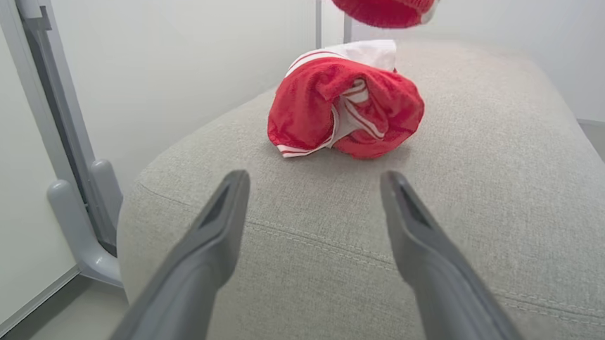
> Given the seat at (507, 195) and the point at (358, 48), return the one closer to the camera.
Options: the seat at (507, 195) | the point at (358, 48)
the seat at (507, 195)
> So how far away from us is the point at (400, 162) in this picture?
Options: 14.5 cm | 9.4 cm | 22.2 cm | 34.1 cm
34.1 cm
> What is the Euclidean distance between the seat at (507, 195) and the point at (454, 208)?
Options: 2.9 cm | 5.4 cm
5.4 cm
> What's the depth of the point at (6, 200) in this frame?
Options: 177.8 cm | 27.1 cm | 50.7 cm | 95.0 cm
50.7 cm
